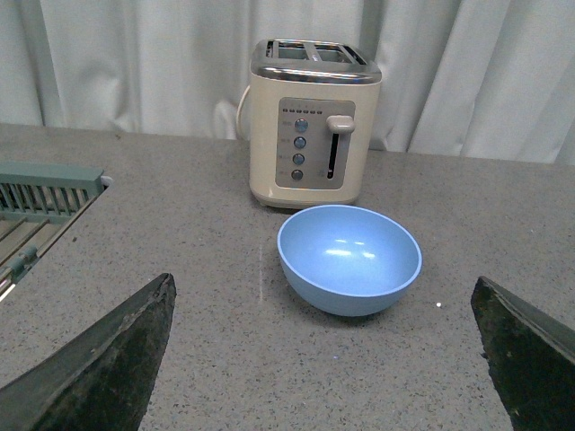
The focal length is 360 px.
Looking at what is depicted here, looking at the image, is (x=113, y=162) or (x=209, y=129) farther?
(x=209, y=129)

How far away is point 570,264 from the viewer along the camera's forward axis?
0.435 meters

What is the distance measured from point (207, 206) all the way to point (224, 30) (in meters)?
0.328

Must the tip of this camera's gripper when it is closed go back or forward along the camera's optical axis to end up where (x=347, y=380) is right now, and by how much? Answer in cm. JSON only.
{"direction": "forward", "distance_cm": 18.4}

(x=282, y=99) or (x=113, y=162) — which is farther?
(x=113, y=162)

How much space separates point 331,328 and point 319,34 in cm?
48.1

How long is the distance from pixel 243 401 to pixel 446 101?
59.9 centimetres

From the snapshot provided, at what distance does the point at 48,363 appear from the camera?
0.066 metres

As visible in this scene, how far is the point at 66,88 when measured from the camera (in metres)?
0.653

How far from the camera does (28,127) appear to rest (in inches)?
27.85

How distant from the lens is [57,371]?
0.064 meters

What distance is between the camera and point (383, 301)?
296mm

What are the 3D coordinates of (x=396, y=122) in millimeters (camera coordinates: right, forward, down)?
(207, 675, -186)

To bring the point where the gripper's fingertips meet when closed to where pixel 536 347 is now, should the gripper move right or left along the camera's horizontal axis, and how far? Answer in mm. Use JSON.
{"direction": "right", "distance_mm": 42}

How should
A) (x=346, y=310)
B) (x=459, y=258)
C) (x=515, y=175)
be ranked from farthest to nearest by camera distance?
(x=515, y=175), (x=459, y=258), (x=346, y=310)

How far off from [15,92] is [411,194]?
0.749 metres

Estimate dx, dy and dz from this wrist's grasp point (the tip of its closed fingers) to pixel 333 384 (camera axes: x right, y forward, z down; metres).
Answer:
(0.026, 0.180, 0.111)

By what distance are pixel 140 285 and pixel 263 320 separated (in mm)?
132

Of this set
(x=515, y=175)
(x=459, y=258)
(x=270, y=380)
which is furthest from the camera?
(x=515, y=175)

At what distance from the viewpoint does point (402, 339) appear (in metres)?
0.323

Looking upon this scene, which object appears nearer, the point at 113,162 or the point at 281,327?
the point at 281,327

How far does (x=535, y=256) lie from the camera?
445 millimetres

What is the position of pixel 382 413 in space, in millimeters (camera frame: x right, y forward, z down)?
(71, 264, 143)

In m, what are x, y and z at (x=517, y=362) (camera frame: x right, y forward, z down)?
(0.052, 0.080, 0.032)

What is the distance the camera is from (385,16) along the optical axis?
559 millimetres

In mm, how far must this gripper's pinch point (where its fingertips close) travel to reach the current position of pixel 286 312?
251

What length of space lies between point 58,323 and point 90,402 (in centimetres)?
30.8
